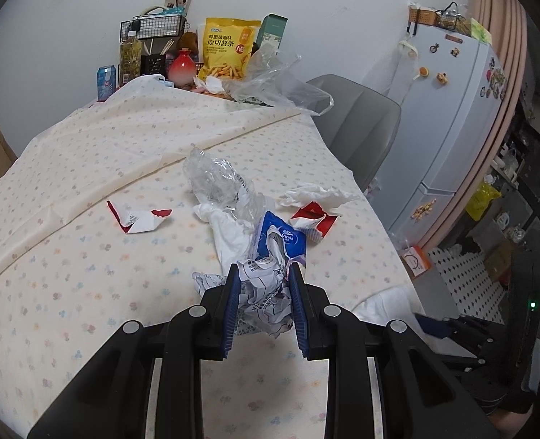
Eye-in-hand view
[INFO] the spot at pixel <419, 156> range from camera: 923 millimeters
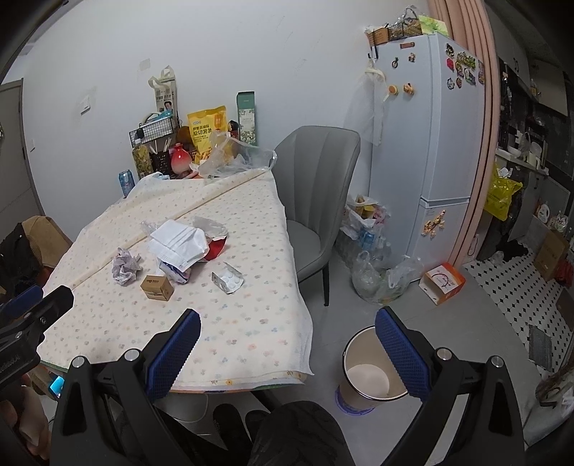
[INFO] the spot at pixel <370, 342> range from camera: 627 millimeters
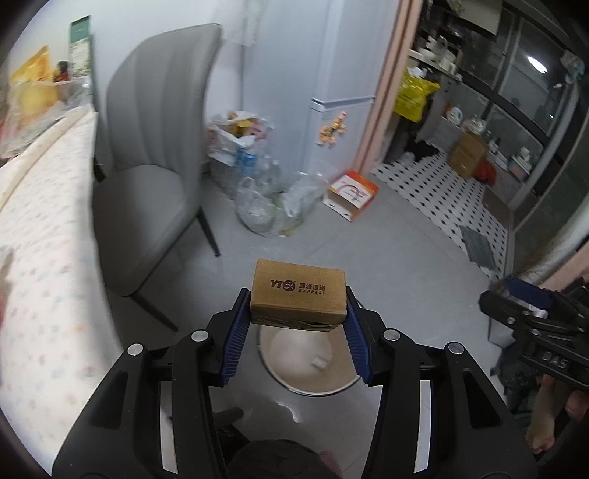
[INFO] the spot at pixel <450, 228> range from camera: 1311 millimeters
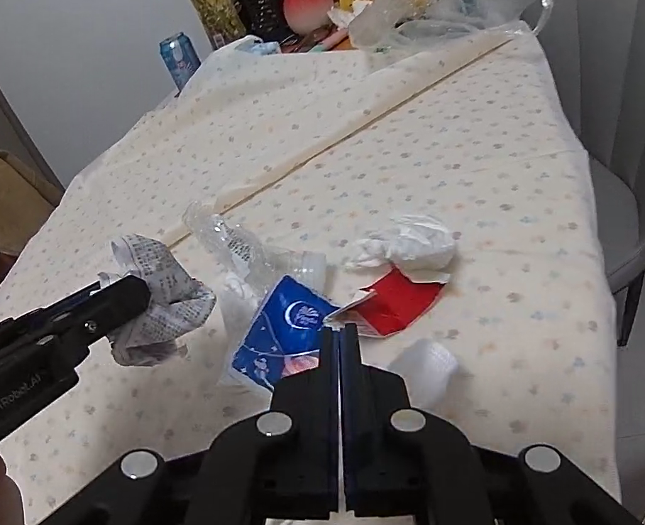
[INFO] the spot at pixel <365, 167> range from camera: 414 millimeters
